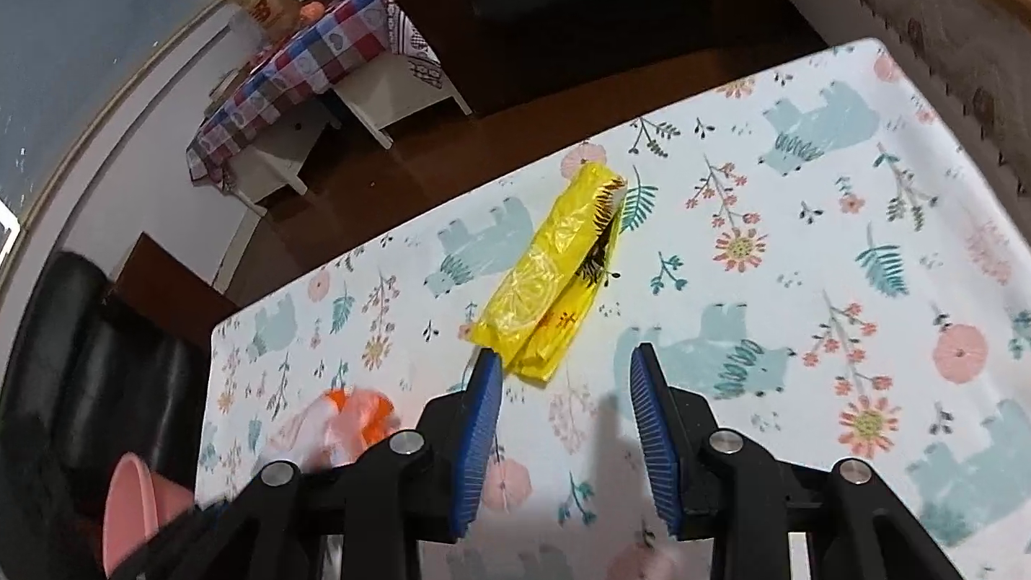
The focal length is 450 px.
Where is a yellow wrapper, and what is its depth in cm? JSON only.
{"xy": [533, 314], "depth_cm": 16.6}
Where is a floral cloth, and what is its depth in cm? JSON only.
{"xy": [821, 268], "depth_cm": 14.5}
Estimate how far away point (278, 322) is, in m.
0.26
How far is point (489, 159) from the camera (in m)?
1.16
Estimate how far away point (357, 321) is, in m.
0.23
